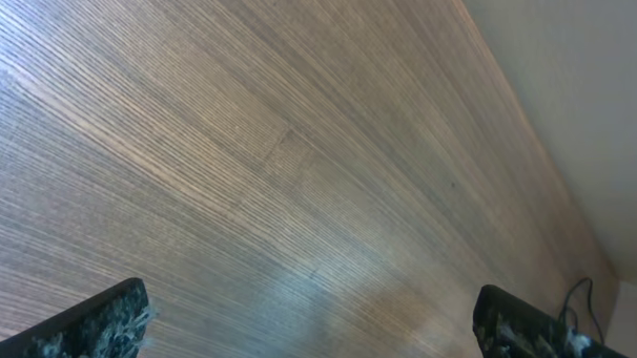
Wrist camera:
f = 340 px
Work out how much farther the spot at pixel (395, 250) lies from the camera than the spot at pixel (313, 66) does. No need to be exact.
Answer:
0.07 meters
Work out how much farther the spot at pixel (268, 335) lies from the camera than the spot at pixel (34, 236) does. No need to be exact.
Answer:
0.09 meters
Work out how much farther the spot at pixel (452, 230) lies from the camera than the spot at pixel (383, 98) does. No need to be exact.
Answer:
0.08 meters
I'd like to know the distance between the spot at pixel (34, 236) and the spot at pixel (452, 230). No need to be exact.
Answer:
0.42 meters
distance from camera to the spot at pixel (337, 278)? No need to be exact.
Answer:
0.34 meters
